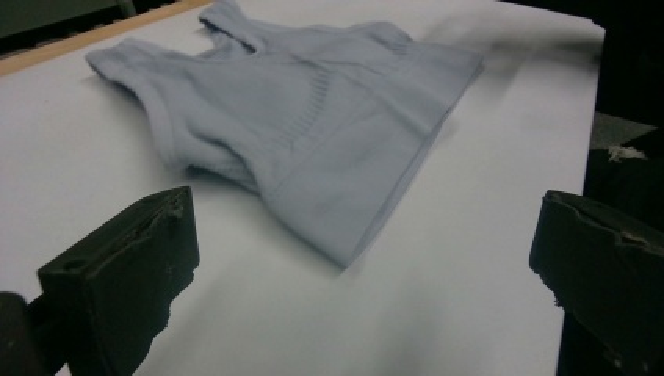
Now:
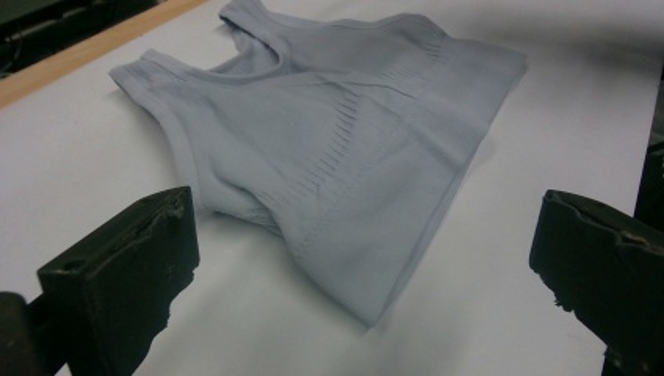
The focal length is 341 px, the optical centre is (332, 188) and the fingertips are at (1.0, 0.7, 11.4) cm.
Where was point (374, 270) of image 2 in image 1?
[347, 216]
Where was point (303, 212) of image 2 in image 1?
[277, 162]
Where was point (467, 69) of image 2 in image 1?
[431, 64]
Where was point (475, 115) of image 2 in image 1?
[440, 95]
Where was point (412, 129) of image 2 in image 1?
[381, 100]
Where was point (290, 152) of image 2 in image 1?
[265, 115]
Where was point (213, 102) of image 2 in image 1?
[191, 74]
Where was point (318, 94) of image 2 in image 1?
[293, 70]
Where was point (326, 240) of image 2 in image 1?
[300, 187]
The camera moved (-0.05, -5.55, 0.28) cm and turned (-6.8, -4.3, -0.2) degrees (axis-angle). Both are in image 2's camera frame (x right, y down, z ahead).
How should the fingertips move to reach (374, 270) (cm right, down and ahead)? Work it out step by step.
In image 1: (347, 216)
Lens distortion: small
With the camera's turn undone = (347, 216) rotated by (6.8, 4.3, 0.2) degrees = (373, 176)
Disparity in y = 176 - 270 = -94 px
Pixels from centre = 176 - 188 = -12 px
Depth = (focal length × move down - pixels from centre × move ahead) / disparity = (341 × (-5.55) - (-12) × 0.28) / (-94) = (-1892.55 - (-3.36)) / (-94) = -1889.19 / (-94) = 20.1 cm
Right of the camera = (x - centre x) × depth / focal length = (374 - 332) × 20.1 / 341 = 2.5 cm
Down from the camera = (y - centre y) × depth / focal length = (270 - 188) × 20.1 / 341 = 4.8 cm
From the fingertips = (right, down, depth) - fingertips = (2.5, 4.8, 20.1) - (1.0, 0.7, 11.4) = (1.5, 4.1, 8.7) cm
Is that point where the fingertips would close? no
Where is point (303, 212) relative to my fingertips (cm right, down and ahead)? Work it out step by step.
In image 1: (277, 162)
Lens distortion: small
With the camera's turn undone = (277, 162) rotated by (6.8, 4.3, 0.2) degrees = (303, 121)
Disparity in y = 121 - 212 = -91 px
Pixels from centre = 121 - 188 = -67 px
Depth = (focal length × move down - pixels from centre × move ahead) / disparity = (341 × (-5.55) - (-67) × 0.28) / (-91) = (-1892.55 - (-18.76)) / (-91) = -1873.79 / (-91) = 20.6 cm
Right of the camera = (x - centre x) × depth / focal length = (303 - 332) × 20.6 / 341 = -1.8 cm
Down from the camera = (y - centre y) × depth / focal length = (212 - 188) × 20.6 / 341 = 1.4 cm
From the fingertips = (right, down, depth) - fingertips = (-1.8, 1.4, 20.6) - (1.0, 0.7, 11.4) = (-2.8, 0.7, 9.2) cm
Is that point where the fingertips would close? no
